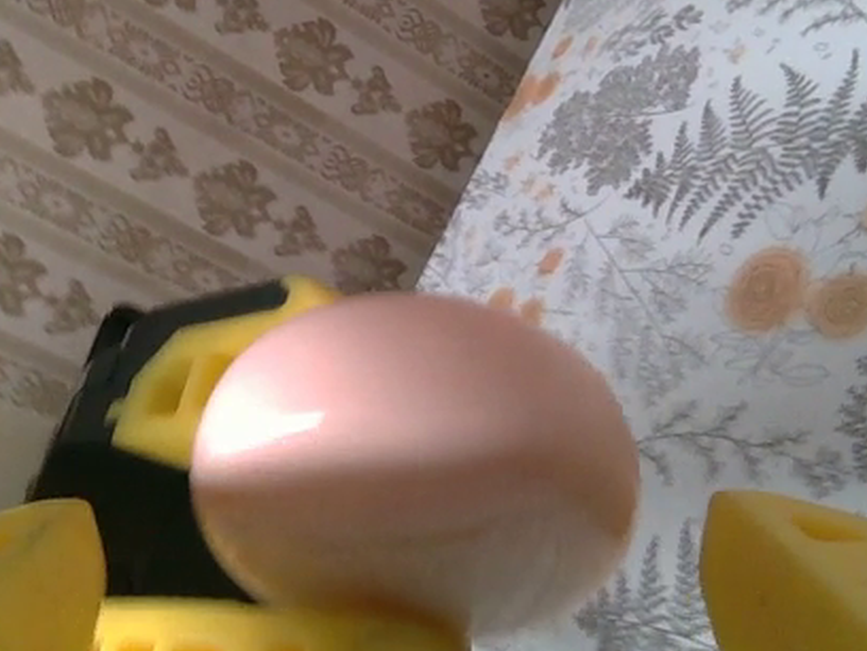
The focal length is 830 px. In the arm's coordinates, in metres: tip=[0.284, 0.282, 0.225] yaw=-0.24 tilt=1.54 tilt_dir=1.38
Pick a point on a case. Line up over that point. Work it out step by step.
Case: at (417, 443)
Spot straight below the gripper: (401, 535)
Gap right in the picture ≈ 0.019 m
Gap up in the picture ≈ -0.009 m, after correcting for the viewing angle (in raw pixels, the point is above the landing spot)
Picture right, in the arm's axes = (cos(yaw), sin(yaw)) = (cos(-0.24), sin(-0.24)) = (0.971, -0.238)
Picture up, in the arm's axes = (-sin(yaw), cos(yaw)) = (0.238, 0.971)
Move = gap right × picture right + gap up × picture up = 0.019 × (0.971, -0.238) + (-0.009) × (0.238, 0.971) = (0.016, -0.013) m
New position = tip + move = (0.284, 0.282) + (0.016, -0.013) = (0.300, 0.269) m
Length of the move = √(0.016² + (-0.013)²) = 0.021 m
Already lined up (within 0.02 m)? 0.021 ≥ 0.02, so no
